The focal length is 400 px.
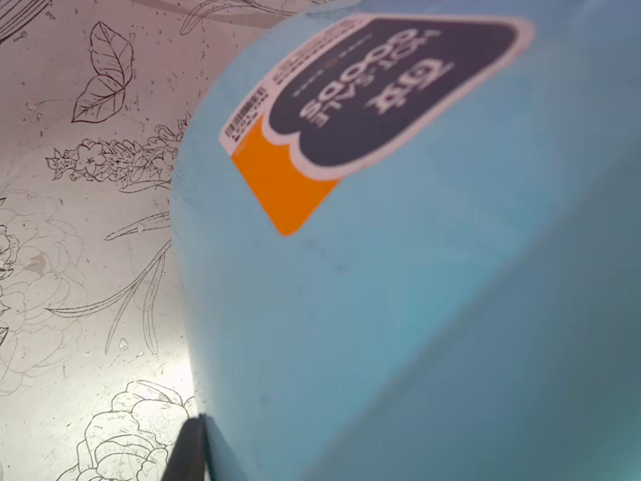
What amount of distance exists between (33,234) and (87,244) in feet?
0.109

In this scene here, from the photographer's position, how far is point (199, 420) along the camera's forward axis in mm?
87

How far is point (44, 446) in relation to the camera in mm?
232

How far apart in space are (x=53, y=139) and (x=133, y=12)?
98 millimetres

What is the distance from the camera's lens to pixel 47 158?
8.78 inches

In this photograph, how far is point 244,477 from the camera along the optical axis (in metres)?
0.077

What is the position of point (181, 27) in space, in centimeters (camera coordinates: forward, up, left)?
(26.3, 14.2, 9.9)

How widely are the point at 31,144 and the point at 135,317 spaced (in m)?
0.126

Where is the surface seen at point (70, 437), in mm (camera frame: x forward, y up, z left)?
(240, -122, 164)

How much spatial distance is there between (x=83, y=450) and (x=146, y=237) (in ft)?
0.456

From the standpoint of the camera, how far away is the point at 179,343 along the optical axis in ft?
0.901

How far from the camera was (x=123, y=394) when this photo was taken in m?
0.256

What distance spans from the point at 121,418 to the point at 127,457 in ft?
0.084

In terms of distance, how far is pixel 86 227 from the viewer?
237mm

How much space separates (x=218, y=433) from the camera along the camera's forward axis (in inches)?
3.41

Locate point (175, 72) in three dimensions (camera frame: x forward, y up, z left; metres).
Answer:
(0.263, 0.112, 0.103)

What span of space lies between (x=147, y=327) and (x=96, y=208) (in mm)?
84

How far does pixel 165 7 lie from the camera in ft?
0.843
